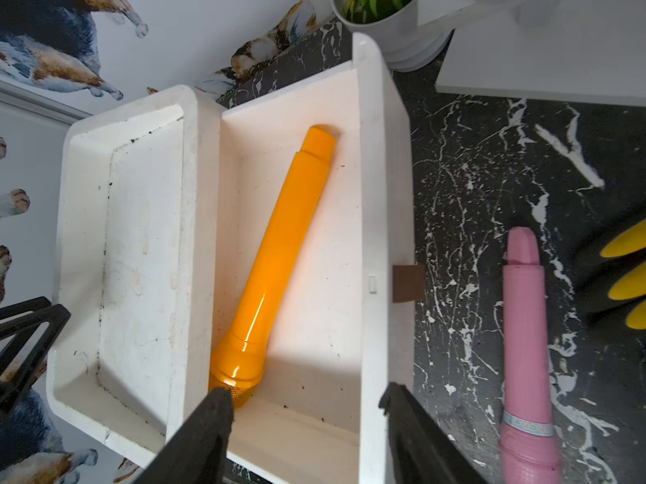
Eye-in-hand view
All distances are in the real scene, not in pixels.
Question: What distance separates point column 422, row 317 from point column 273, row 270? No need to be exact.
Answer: 210 millimetres

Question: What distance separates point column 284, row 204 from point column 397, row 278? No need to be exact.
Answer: 112 millimetres

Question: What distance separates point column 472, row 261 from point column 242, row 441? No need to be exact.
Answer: 286 millimetres

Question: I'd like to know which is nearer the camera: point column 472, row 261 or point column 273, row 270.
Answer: point column 273, row 270

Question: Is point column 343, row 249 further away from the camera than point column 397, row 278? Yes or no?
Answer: yes

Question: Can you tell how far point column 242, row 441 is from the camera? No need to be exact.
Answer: 205 millimetres

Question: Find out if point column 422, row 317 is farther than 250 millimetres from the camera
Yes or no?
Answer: yes

